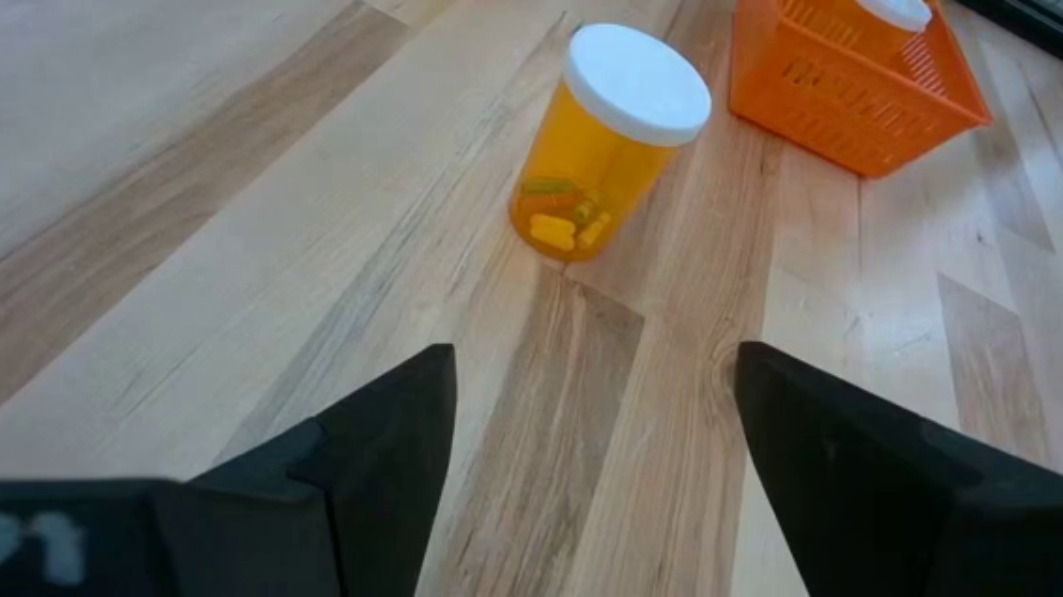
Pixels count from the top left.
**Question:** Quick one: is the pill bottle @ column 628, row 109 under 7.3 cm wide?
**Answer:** yes

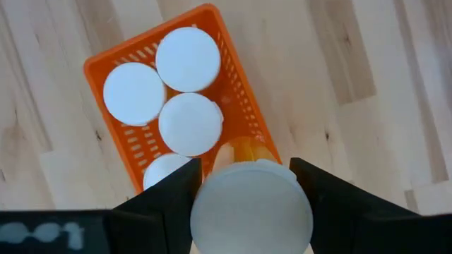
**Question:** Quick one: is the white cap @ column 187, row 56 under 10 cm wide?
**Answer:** yes

